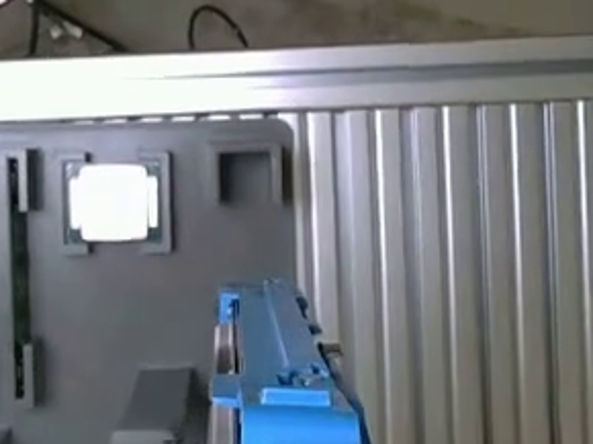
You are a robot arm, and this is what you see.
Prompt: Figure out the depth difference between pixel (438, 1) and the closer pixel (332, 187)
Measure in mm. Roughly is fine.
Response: 833

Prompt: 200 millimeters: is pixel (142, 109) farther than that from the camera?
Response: Yes.

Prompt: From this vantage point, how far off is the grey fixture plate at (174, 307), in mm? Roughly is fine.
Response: 468

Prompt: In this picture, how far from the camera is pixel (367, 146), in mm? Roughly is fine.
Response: 479

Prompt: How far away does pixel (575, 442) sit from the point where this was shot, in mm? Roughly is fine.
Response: 504

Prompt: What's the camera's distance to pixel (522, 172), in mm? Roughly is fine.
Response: 489

